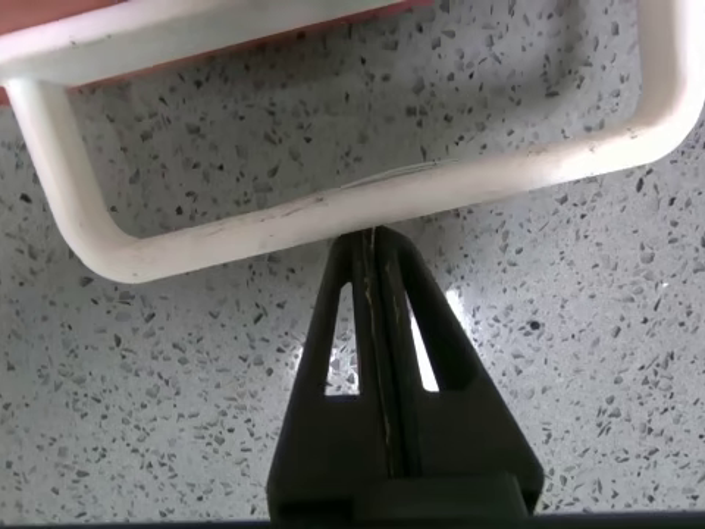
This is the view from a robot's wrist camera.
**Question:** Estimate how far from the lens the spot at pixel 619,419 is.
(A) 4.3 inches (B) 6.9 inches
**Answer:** (B) 6.9 inches

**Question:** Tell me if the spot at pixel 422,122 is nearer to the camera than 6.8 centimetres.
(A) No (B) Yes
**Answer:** (A) No

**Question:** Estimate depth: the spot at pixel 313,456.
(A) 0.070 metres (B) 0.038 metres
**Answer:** (A) 0.070 metres

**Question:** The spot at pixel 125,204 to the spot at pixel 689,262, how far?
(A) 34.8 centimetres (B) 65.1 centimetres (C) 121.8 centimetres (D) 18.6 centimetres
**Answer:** (D) 18.6 centimetres

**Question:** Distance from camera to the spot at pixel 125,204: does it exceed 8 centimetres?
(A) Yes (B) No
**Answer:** (A) Yes

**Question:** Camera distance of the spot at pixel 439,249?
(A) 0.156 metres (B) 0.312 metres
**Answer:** (A) 0.156 metres

